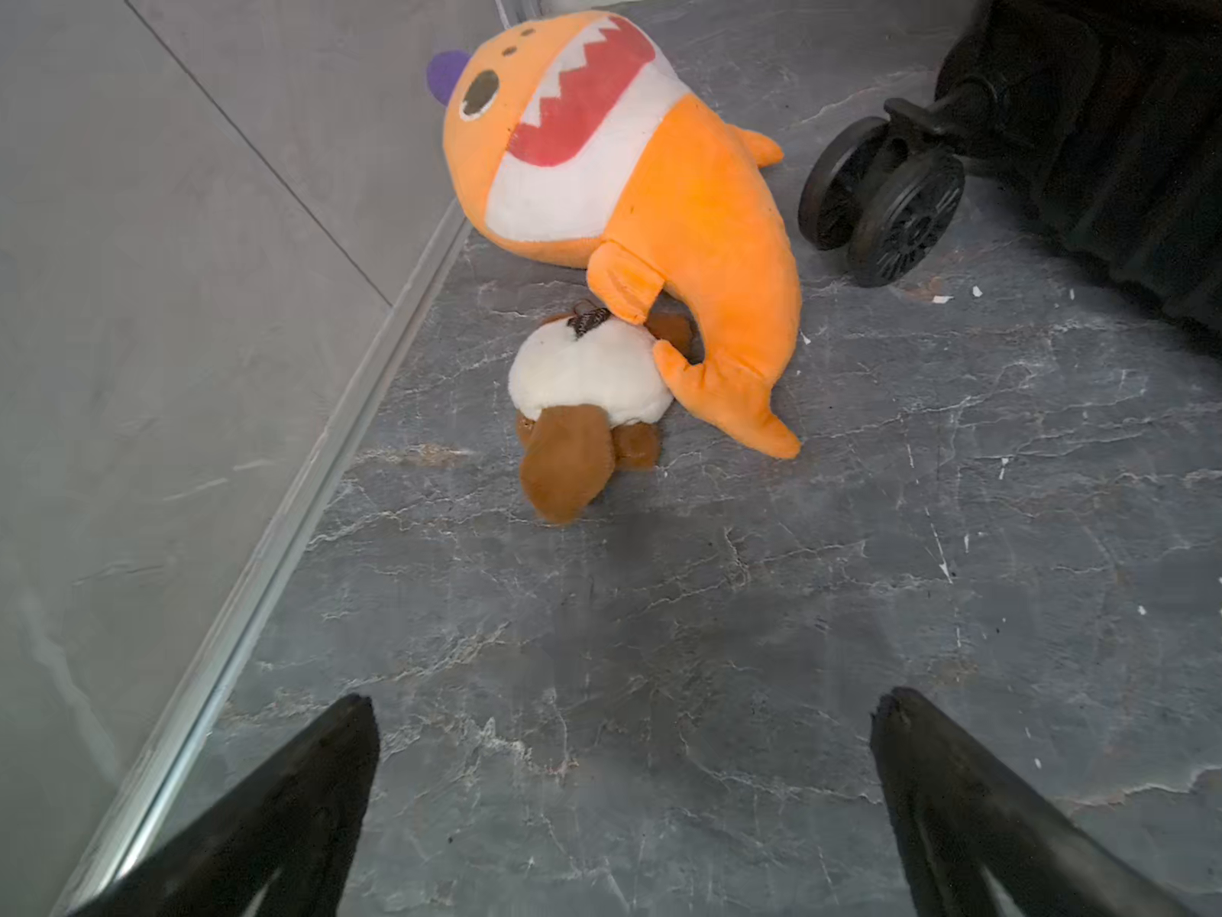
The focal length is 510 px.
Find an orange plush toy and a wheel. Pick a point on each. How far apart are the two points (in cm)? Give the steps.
Orange plush toy: pixel (605, 176), depth ≈ 21.3 cm
Wheel: pixel (910, 208), depth ≈ 20.1 cm
Offset across the image ≈ 12.1 cm
Depth offset = 21.3 - 20.1 = 1.2 cm
Total distance = sqrt(offset across the image^2 + depth offset^2) = sqrt(12.1^2 + 1.2^2) = 12.2 cm
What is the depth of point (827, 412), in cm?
21.5
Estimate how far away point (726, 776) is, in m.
0.17
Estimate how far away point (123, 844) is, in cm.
22.7
